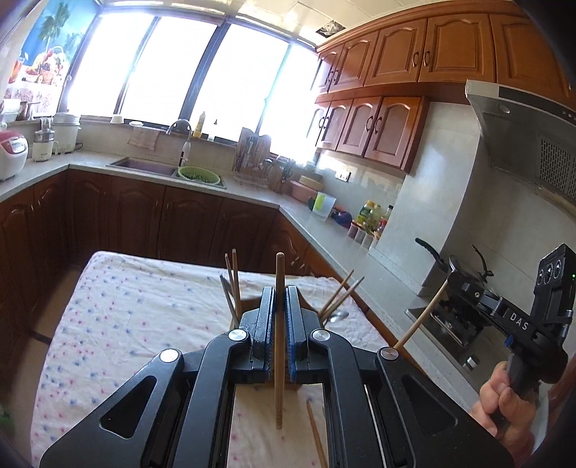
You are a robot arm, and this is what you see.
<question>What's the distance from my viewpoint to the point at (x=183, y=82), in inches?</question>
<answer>Somewhere near 57.3 in.</answer>
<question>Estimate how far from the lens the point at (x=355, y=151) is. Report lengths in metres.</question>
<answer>1.211 m from the camera.</answer>
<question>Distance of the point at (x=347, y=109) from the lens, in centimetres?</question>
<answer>About 131.8 cm from the camera.</answer>
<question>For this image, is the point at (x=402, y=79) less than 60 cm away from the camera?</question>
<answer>No</answer>
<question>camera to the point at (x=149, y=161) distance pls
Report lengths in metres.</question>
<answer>1.454 m from the camera.</answer>
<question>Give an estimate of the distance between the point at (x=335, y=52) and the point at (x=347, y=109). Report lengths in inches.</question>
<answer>About 24.6 in.</answer>
